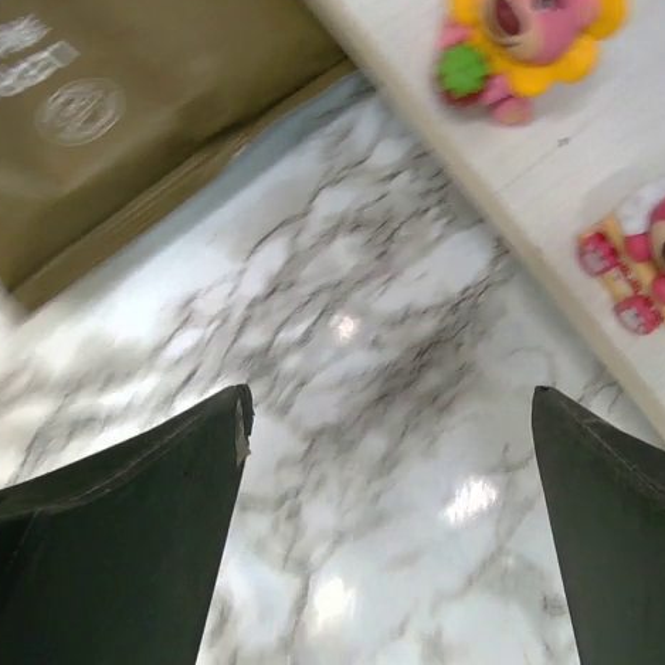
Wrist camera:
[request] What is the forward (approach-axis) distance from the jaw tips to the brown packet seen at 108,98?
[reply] About 11.8 cm.
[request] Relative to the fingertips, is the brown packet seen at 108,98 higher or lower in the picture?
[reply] Higher.
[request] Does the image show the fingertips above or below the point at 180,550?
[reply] Above.
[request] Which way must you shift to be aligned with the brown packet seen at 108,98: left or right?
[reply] Left.
